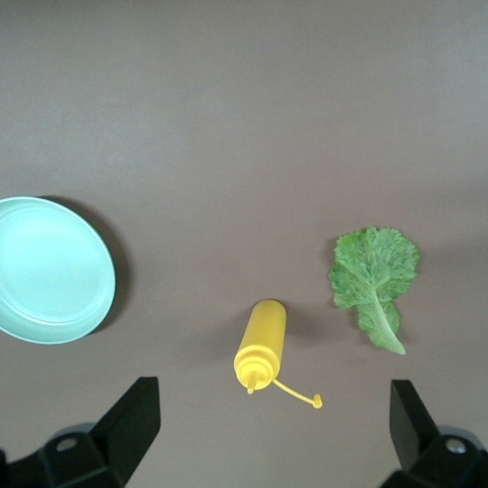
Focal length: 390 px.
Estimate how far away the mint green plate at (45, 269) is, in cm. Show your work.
Actual size ≈ 19.4 cm
Opposite edges: (45, 200), (45, 343)
Apparent size = 343 - 200 = 143 px
Distance from the camera = focal length × actual size / apparent size = 390 × 19.4 / 143 = 52.9 cm
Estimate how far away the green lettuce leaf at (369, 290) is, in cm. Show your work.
Actual size ≈ 13.7 cm
Opposite edges: (364, 330), (379, 227)
Apparent size = √((379 - 364)² + (330 - 227)²) = 104 px
Distance from the camera = focal length × actual size / apparent size = 390 × 13.7 / 104 = 51.4 cm
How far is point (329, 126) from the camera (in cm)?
47.7
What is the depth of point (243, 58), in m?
0.458
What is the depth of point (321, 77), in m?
0.463
